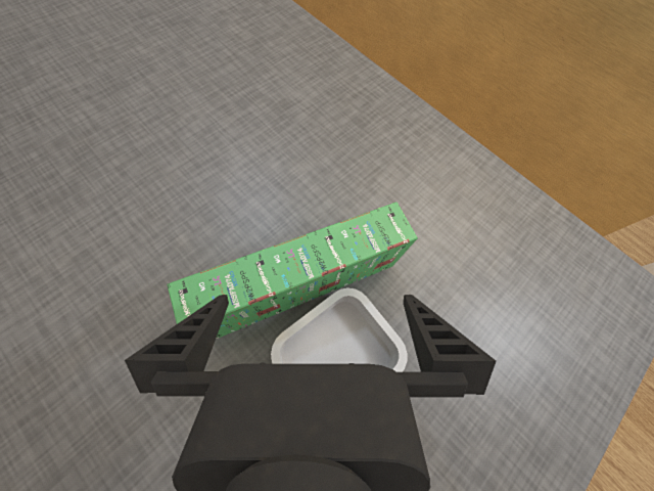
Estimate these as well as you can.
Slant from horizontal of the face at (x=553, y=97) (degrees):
90
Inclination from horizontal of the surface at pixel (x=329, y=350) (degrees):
0
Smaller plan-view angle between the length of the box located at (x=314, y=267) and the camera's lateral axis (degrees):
23
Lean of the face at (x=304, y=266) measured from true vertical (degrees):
90
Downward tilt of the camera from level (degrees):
68
